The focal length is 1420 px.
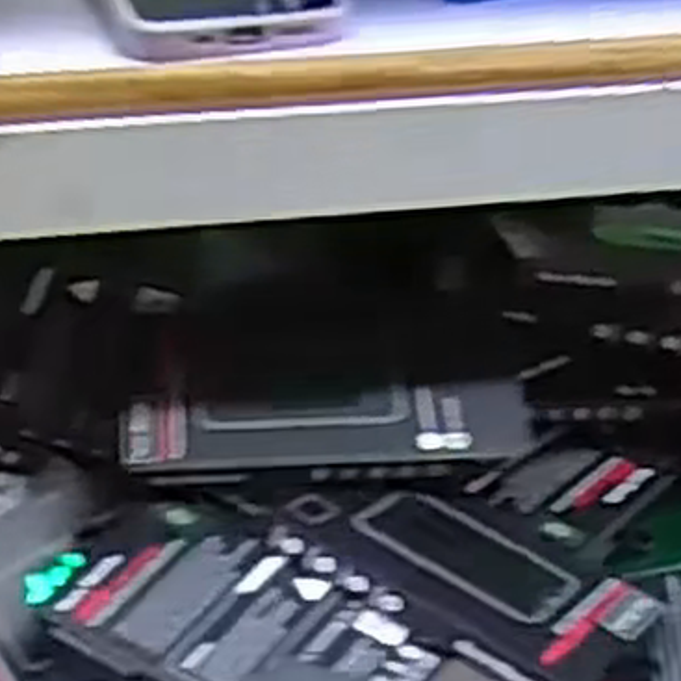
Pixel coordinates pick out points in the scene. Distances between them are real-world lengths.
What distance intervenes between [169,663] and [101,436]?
113mm

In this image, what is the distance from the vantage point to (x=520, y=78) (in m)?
0.455

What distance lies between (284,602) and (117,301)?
16.1 centimetres

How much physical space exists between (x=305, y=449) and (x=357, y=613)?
0.069m

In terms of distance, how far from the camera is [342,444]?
536 millimetres

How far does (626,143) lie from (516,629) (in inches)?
38.93

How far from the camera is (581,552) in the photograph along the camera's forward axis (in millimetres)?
548

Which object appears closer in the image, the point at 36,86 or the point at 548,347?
the point at 36,86

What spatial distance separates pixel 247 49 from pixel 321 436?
0.154m

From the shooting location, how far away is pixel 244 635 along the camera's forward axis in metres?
0.486

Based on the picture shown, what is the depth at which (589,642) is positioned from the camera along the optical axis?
19.13 inches

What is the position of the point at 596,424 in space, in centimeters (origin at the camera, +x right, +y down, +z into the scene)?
(11.1, 3.6, 61.2)

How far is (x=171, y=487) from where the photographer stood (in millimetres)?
534

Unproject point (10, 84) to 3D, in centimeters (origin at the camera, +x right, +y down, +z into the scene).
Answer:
(-10.1, -7.8, 44.0)

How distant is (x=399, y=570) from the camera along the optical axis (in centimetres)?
50.0

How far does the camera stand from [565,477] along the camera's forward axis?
1.910 feet

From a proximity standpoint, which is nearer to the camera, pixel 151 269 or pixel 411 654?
pixel 411 654

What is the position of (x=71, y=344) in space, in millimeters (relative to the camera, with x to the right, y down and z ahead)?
(-109, 2, 579)

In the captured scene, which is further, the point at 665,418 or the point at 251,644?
the point at 665,418

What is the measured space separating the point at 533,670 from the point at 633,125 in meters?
1.008

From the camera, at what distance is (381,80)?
452 millimetres
